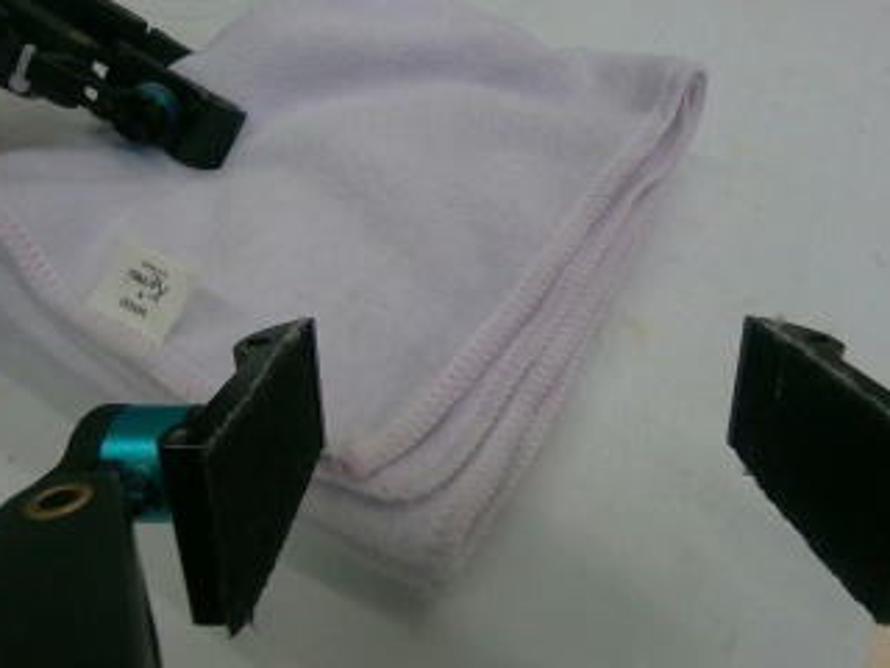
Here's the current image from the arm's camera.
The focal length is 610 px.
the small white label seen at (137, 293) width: 0.022 meters.
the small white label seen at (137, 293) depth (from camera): 0.161 meters.
